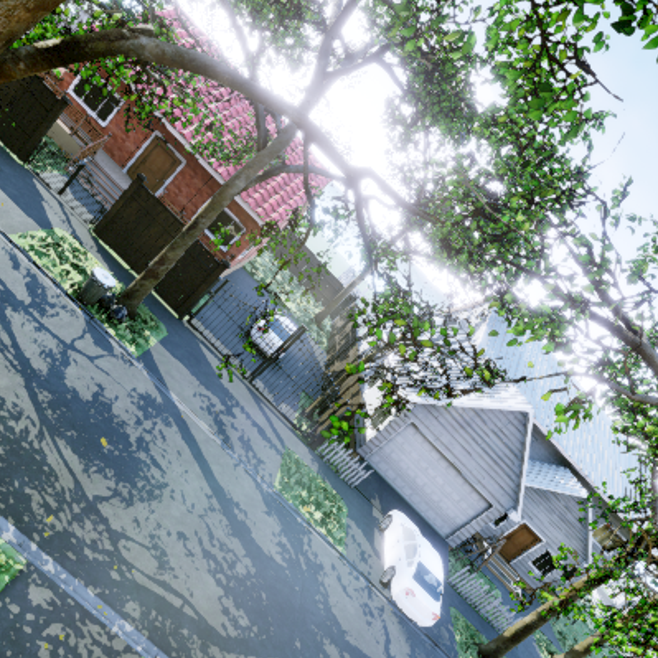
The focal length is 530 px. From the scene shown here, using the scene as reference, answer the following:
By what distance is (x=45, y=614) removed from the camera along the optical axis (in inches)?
274

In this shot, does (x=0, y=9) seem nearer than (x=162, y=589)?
Yes

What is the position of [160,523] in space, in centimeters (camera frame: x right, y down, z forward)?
(-342, 396, 1018)

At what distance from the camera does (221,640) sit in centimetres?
918

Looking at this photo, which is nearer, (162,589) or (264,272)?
(162,589)

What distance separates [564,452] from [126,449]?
24.7 metres

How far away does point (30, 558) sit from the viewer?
7452 mm

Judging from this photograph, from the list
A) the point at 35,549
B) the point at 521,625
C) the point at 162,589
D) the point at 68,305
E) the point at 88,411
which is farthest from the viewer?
the point at 521,625

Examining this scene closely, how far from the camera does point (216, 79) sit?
6377 mm

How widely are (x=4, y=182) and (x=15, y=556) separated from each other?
12178 mm

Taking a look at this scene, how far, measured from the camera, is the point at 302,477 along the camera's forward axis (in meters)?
16.8

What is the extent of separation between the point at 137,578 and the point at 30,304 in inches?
279

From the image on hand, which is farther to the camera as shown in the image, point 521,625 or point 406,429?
point 406,429

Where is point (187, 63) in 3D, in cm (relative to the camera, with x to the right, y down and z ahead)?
(-161, -295, 613)

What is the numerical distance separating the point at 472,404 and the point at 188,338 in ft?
35.2

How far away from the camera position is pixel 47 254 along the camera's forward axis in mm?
14426

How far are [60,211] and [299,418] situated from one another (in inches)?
431

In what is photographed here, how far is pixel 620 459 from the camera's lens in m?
32.3

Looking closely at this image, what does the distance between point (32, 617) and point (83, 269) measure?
35.4 feet

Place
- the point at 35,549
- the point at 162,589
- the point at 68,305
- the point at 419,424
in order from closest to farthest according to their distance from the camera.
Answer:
the point at 35,549 → the point at 162,589 → the point at 68,305 → the point at 419,424

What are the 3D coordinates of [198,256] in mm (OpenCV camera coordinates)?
(-4391, -2340, 17633)

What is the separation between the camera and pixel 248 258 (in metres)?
29.2

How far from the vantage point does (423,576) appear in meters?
17.1
